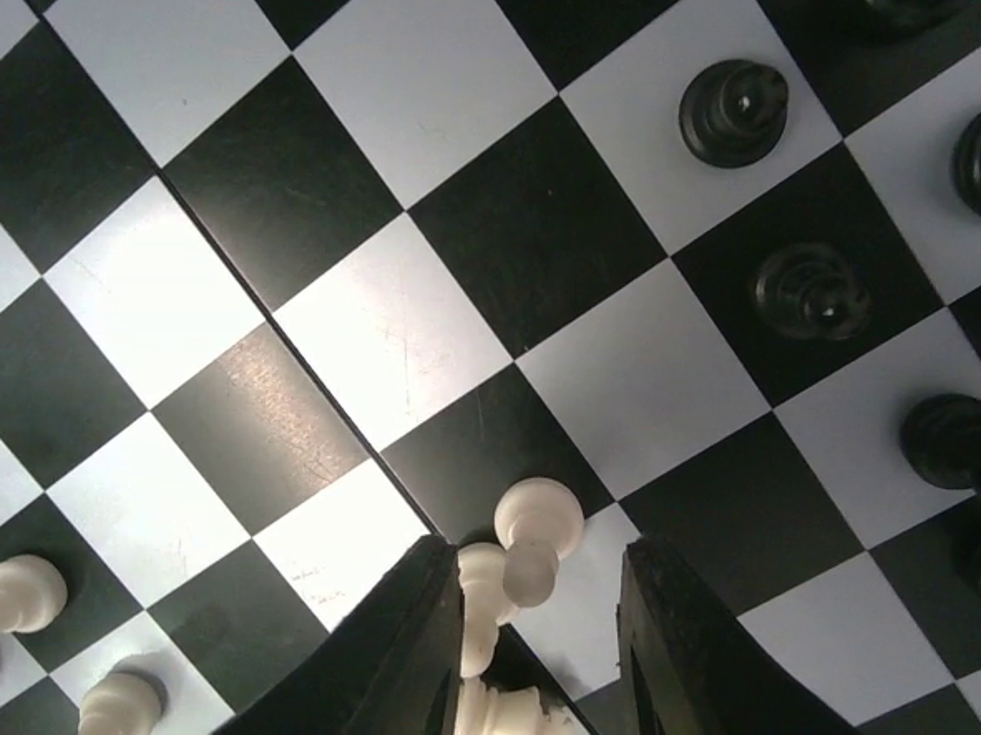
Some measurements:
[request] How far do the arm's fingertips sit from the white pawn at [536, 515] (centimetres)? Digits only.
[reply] 1.4
